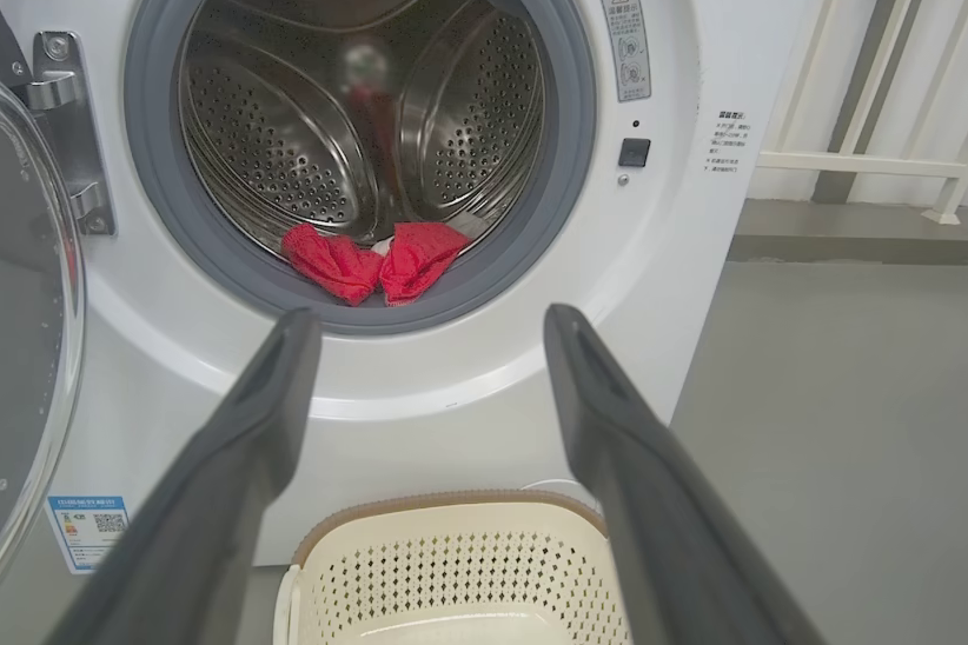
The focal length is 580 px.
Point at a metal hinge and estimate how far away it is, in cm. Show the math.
Position in the image: (55, 88)
Endpoints: (45, 32), (84, 232)
Size in pixels = sqrt((84 - 45)**2 + (232 - 32)**2) = 204 px
True size ~ 13.7 cm
Distance from the camera = focal length * true size / size in pixels = 580 * 13.7 / 204 = 39.0 cm
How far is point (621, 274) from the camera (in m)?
0.485
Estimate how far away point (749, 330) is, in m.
1.146
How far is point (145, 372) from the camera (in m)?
0.467
